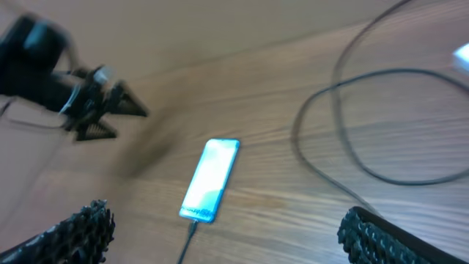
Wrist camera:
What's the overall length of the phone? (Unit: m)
I make the phone about 0.159 metres.

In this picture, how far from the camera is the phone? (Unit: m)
0.421 metres from the camera.

